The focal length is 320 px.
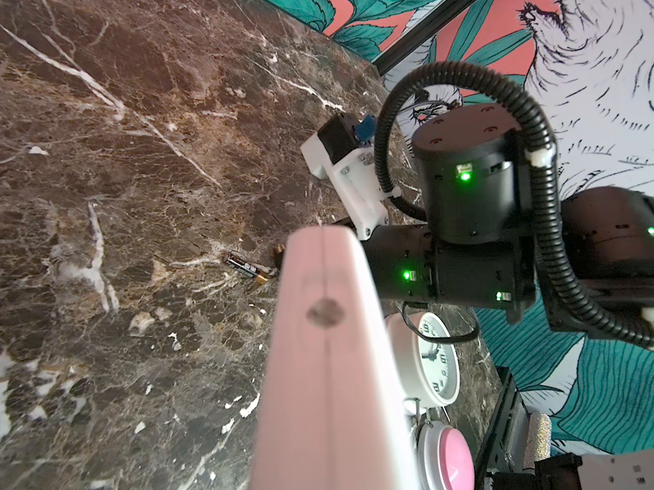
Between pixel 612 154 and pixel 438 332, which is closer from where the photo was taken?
pixel 438 332

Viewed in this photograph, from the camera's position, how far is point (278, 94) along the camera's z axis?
0.42 metres

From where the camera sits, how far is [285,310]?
0.215 ft

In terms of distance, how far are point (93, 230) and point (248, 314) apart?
5.03 inches

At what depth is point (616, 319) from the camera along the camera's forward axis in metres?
0.17

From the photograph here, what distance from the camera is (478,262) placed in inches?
7.96

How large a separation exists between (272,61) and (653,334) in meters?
0.46

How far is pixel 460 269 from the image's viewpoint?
20.9cm

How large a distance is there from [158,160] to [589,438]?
87.7cm

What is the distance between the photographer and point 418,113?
76.5 cm

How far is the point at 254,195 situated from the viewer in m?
0.33

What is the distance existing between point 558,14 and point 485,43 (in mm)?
127

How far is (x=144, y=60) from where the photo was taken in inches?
11.22

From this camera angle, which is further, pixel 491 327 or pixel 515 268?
pixel 491 327

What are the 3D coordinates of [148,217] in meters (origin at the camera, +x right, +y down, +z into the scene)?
(-0.136, -0.020, 0.246)

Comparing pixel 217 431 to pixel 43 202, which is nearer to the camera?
pixel 43 202

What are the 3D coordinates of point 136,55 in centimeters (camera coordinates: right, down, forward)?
(-16.8, -15.7, 28.0)
